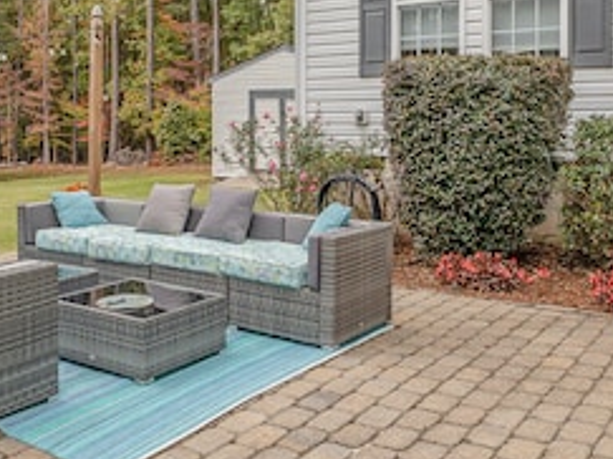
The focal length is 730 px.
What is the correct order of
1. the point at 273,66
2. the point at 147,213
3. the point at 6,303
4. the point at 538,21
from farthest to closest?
the point at 273,66
the point at 538,21
the point at 147,213
the point at 6,303

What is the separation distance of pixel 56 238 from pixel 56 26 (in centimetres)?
2130

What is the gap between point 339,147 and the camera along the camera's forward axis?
833 cm

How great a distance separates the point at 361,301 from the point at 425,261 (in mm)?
2165

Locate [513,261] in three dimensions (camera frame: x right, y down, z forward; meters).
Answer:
(1.80, 0.22, 6.79)

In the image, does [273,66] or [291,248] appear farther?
[273,66]

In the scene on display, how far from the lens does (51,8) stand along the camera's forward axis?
24.5m

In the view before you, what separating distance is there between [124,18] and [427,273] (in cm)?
1813

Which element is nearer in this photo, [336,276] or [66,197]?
[336,276]

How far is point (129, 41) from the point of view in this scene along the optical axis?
2245 centimetres

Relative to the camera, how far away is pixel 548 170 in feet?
21.4

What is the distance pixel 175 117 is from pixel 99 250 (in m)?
16.0

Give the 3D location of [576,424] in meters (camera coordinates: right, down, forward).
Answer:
(1.24, 0.87, 3.74)

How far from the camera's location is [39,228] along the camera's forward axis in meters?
6.23

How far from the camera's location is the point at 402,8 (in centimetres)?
796

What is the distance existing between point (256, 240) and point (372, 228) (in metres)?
1.07

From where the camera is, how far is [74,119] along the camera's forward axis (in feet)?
81.9

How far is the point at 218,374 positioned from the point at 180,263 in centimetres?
123

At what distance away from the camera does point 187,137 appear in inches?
845

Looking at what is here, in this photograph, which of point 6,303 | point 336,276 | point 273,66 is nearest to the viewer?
point 6,303

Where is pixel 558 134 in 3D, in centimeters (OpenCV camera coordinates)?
(219, -88, 660)

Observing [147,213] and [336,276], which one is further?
[147,213]

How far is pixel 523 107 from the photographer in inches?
249
